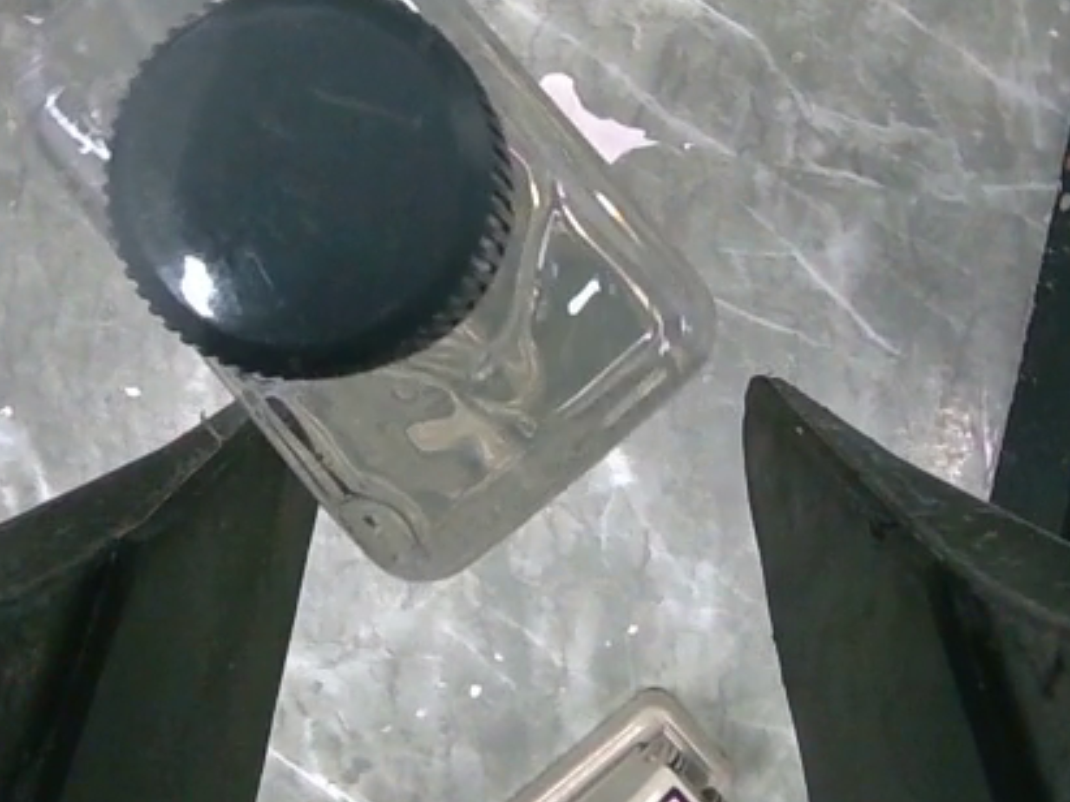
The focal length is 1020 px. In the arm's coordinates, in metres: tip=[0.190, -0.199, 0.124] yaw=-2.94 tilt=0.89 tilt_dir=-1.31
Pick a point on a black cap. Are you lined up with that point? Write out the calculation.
Black cap: at (313, 170)
Going straight down, the gripper lands at: (553, 398)
Offset right in the picture ≈ -0.014 m
Offset up in the picture ≈ 0.025 m
Picture right, in the arm's axes = (cos(yaw), sin(yaw)) = (cos(-2.94), sin(-2.94)) = (-0.980, -0.200)
Picture up, in the arm's axes = (-sin(yaw), cos(yaw)) = (0.200, -0.980)
Move = offset right × picture right + offset up × picture up = -0.014 × (-0.980, -0.200) + 0.025 × (0.200, -0.980) = (0.019, -0.022) m
Goal = tip + move = (0.190, -0.199) + (0.019, -0.022) = (0.209, -0.221) m
Length of the move = √(0.019² + (-0.022)²) = 0.029 m
Lined up (within 0.02 m)? 0.029 ≥ 0.02, so no
